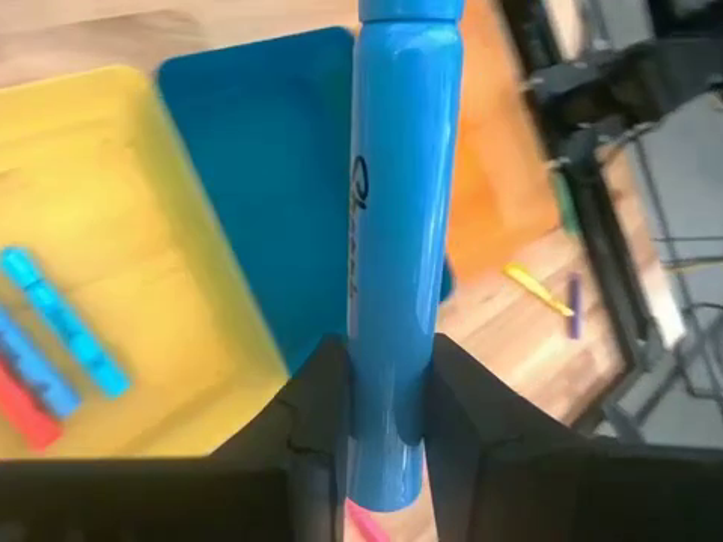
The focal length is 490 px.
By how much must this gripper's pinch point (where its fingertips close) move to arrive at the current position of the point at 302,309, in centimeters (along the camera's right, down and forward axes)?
(-5.7, 1.5, 32.4)

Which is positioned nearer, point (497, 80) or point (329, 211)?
point (329, 211)

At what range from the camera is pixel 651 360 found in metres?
0.731

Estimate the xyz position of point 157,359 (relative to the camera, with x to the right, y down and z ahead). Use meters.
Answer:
(-0.156, 0.067, 0.361)

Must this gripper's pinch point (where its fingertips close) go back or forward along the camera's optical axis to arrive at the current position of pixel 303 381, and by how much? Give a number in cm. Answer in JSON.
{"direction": "back", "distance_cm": 3.0}

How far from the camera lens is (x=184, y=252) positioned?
0.380m

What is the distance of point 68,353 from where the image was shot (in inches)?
12.89

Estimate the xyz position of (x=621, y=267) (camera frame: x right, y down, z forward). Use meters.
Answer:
(0.369, -0.005, 0.715)

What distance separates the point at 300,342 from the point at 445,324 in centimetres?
17.8

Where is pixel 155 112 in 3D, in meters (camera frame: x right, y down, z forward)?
(-0.155, -0.119, 0.355)

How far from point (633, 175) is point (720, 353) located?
2.320m

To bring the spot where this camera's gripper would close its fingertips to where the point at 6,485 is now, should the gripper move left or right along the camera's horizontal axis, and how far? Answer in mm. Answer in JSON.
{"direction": "left", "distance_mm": 29}

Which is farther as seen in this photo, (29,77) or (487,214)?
(487,214)

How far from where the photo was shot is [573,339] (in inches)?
25.85

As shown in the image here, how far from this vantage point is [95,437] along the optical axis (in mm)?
333

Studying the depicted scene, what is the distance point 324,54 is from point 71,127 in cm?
21.8

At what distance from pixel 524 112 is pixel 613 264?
0.251m

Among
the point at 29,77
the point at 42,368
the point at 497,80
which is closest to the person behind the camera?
the point at 42,368

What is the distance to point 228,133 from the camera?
409 mm

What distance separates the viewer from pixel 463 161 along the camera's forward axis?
56.9cm

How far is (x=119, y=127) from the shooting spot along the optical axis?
360 millimetres

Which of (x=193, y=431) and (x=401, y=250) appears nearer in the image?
(x=401, y=250)

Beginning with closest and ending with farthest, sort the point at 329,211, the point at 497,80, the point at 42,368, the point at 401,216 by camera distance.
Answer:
the point at 401,216 → the point at 42,368 → the point at 329,211 → the point at 497,80

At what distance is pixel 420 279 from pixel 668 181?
3.008 m

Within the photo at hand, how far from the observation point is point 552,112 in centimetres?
64.9

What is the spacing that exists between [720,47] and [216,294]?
0.569 metres

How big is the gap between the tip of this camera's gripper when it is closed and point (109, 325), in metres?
0.302
